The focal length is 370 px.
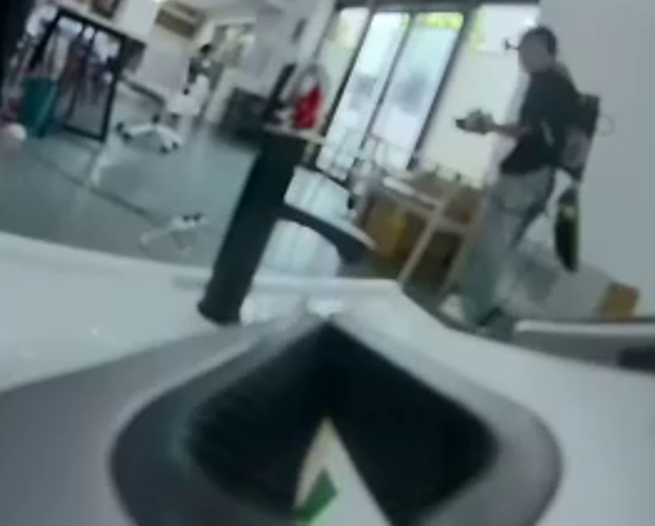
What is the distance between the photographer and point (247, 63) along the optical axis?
16.443ft

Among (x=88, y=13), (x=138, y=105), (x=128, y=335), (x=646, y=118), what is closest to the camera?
(x=128, y=335)

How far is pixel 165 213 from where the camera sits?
171.2 cm

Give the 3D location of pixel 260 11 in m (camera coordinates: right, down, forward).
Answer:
(-1.118, -3.978, 4.995)

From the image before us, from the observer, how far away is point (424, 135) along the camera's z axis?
3505 mm

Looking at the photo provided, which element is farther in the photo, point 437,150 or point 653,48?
point 437,150

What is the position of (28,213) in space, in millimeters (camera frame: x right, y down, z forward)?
(-1089, -104, 1165)

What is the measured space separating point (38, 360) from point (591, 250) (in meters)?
2.671

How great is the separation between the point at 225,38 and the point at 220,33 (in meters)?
0.163

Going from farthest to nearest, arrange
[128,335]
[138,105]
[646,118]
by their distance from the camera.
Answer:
[138,105] → [646,118] → [128,335]

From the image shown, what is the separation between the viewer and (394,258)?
100.32 inches

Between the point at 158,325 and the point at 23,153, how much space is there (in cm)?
188.3

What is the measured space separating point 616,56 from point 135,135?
355.3cm

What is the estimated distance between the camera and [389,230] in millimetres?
2481

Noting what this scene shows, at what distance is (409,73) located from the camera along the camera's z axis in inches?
143.69

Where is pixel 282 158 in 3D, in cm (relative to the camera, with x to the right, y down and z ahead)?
(-3.6, -8.2, 28.9)

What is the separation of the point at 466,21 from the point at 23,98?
12.595 ft

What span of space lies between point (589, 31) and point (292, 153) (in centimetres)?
297.5

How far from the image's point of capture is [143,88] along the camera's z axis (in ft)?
7.684

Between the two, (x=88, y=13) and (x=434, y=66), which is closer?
(x=88, y=13)

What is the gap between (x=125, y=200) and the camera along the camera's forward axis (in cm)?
162.4

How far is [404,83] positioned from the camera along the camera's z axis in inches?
145.58

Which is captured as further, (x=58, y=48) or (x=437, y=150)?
(x=437, y=150)
